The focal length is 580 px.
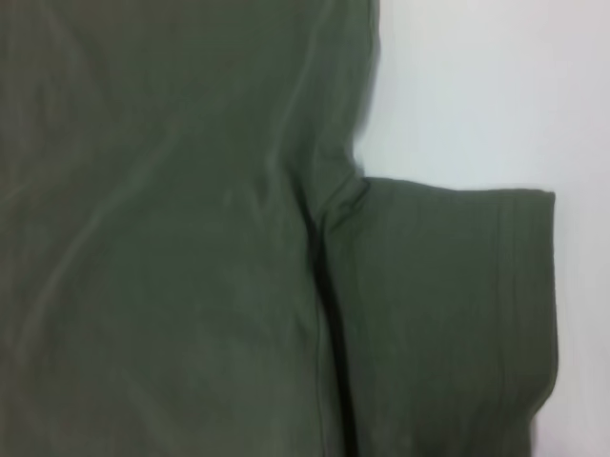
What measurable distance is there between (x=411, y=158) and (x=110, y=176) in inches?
6.54

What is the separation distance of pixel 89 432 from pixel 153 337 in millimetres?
52

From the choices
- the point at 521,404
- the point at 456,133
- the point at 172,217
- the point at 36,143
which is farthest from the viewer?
the point at 36,143

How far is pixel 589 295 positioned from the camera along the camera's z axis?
0.208 meters

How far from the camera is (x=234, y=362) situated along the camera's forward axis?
0.810 feet

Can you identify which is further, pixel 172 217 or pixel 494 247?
pixel 172 217

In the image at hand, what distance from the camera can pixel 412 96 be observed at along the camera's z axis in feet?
0.849

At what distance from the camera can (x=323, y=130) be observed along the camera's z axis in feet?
0.881

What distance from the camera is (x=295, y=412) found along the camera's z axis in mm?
229

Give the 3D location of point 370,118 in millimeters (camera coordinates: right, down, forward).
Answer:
(27, -51, 263)

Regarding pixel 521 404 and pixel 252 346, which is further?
pixel 252 346

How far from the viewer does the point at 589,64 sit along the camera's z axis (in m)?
0.234

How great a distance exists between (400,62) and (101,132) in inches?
6.82

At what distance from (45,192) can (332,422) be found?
0.215 meters

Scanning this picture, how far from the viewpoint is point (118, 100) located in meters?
0.333

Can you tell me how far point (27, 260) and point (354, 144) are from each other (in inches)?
7.53

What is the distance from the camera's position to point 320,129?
10.60 inches

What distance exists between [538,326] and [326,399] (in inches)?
3.29

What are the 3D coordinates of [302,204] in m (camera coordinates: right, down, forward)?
(-0.004, -0.011, 0.256)

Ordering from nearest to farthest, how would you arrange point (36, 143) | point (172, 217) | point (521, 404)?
point (521, 404) < point (172, 217) < point (36, 143)

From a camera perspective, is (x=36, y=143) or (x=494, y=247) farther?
(x=36, y=143)

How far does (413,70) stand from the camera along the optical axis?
0.863 feet

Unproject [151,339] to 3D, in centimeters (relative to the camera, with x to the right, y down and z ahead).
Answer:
(-7.3, 5.1, 26.8)
